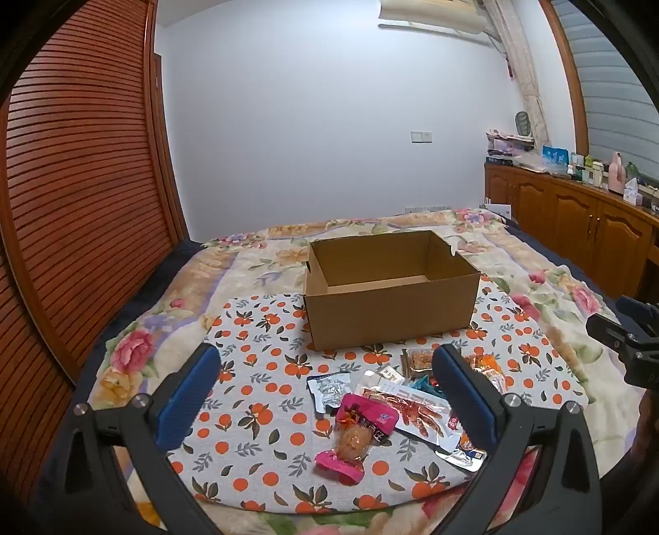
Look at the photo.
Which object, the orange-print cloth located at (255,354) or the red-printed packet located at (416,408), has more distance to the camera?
The orange-print cloth
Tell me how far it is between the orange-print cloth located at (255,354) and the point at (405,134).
Approx. 1.851 meters
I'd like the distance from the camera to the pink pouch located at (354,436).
Approx. 0.259 meters
